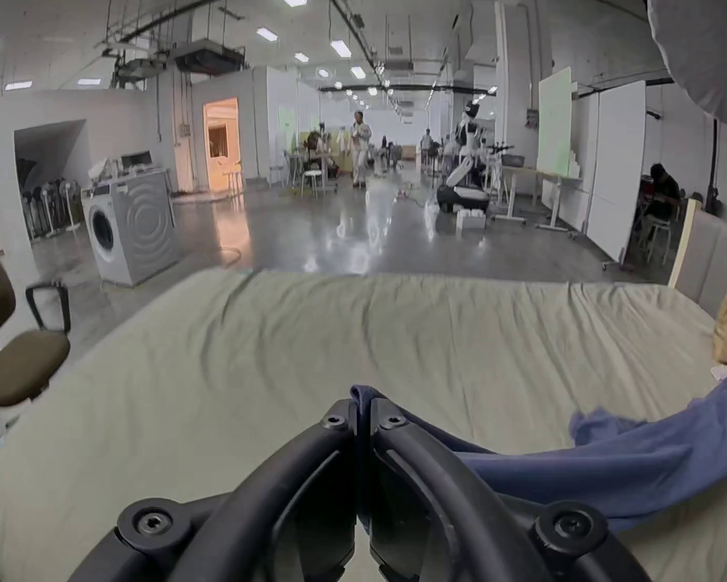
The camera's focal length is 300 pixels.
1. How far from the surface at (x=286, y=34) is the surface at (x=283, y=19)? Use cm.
about 50.7 centimetres
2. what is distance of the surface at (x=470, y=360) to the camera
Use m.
about 0.573 metres
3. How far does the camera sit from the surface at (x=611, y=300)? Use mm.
about 751 millimetres
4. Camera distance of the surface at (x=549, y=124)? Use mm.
about 3118 millimetres
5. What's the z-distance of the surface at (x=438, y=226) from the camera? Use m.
about 3.292 metres
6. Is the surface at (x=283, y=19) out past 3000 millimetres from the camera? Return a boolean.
true
